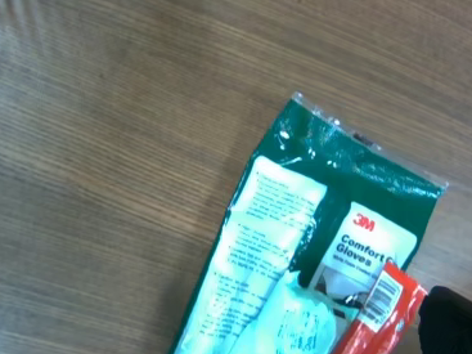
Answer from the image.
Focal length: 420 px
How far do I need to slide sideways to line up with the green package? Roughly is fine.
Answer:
8 cm to the right
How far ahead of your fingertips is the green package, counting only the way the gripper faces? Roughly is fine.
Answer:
16 cm
